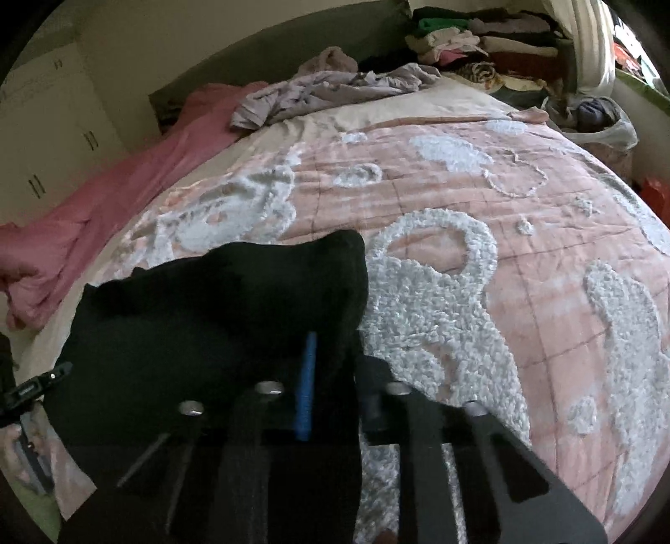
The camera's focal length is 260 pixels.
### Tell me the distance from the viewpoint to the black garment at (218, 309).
It's 15.6 cm away.

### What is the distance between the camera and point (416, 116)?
The camera is 43.6 cm from point (416, 116).

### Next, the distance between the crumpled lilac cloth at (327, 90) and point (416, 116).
~37.2 cm

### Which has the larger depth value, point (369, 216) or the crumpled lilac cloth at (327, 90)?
The crumpled lilac cloth at (327, 90) is further.

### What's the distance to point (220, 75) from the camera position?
Maybe 129.8 cm.

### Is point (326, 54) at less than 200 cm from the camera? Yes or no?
Yes.

